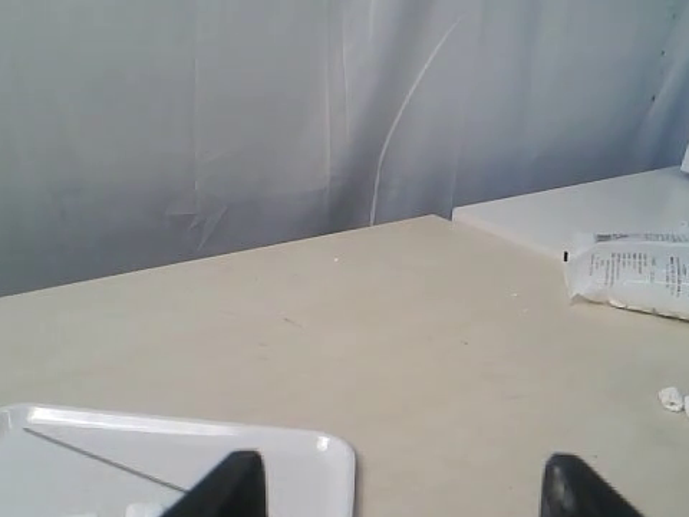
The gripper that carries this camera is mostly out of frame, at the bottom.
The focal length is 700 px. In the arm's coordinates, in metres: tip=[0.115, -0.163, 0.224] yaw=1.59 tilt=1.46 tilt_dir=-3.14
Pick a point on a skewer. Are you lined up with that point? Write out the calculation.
Skewer: at (49, 438)
Spot straight below the gripper: below the image
Gap right in the image: about -0.204 m
Gap up in the image: about 0.305 m
Image right, in the arm's axes = (cos(yaw), sin(yaw)) = (cos(1.59), sin(1.59)) = (-0.019, 1.000)
Image up, in the arm's axes = (-sin(yaw), cos(yaw)) = (-1.000, -0.019)
Move = gap right * image right + gap up * image up = -0.204 * (-0.019, 1.000) + 0.305 * (-1.000, -0.019) = (-0.301, -0.210) m
Target = tip + move = (0.115, -0.163) + (-0.301, -0.210) = (-0.186, -0.373) m
Length of the move = sqrt((-0.301)^2 + (-0.210)^2) = 0.367 m
Lined up (within 0.02 m)? 0.367 >= 0.02, so no
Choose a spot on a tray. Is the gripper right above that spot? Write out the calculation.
Tray: at (10, 480)
Spot straight below the gripper: below the image
Gap right in the image: about -0.208 m
Gap up in the image: about 0.259 m
Image right, in the arm's axes = (cos(yaw), sin(yaw)) = (cos(1.59), sin(1.59)) = (-0.019, 1.000)
Image up, in the arm's axes = (-sin(yaw), cos(yaw)) = (-1.000, -0.019)
Move = gap right * image right + gap up * image up = -0.208 * (-0.019, 1.000) + 0.259 * (-1.000, -0.019) = (-0.255, -0.213) m
Target = tip + move = (0.115, -0.163) + (-0.255, -0.213) = (-0.140, -0.376) m
Length of the move = sqrt((-0.255)^2 + (-0.213)^2) = 0.332 m
Lined up (within 0.02 m)? 0.332 >= 0.02, so no
